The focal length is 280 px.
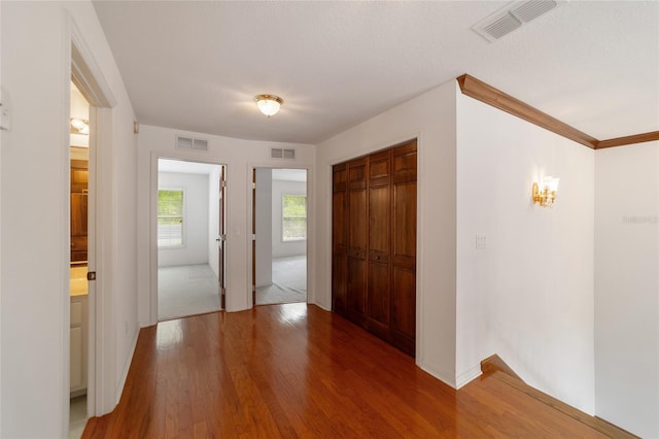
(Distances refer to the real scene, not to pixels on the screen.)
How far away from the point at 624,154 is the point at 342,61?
14.2 ft

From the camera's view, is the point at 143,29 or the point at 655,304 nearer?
the point at 143,29

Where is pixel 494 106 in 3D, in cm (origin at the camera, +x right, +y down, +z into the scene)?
(154, -105, 257)

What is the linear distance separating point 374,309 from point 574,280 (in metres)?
2.74

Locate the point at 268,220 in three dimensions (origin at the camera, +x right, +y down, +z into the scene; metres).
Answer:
(-1.23, 0.01, 5.55)

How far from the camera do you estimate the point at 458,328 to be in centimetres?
229

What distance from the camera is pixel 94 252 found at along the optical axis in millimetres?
1881

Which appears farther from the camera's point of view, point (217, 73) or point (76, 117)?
point (76, 117)

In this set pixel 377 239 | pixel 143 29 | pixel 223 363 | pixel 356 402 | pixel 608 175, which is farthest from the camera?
pixel 608 175

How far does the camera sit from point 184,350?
2830 mm

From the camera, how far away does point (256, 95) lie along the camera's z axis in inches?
102

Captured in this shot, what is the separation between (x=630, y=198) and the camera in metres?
3.69

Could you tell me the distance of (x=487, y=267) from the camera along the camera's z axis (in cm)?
252

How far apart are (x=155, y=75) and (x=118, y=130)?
530 millimetres

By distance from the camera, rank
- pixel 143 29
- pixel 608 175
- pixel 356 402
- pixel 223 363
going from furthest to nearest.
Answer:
pixel 608 175
pixel 223 363
pixel 356 402
pixel 143 29

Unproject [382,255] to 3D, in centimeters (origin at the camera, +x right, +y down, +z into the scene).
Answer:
(61, 41, 316)

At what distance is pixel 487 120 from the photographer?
251 centimetres

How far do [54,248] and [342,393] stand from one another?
6.73ft

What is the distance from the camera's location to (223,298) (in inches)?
160

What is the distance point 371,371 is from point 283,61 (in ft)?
8.81

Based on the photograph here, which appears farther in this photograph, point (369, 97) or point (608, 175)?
point (608, 175)

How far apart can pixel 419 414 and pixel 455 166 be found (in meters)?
1.90

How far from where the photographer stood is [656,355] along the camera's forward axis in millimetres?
3414
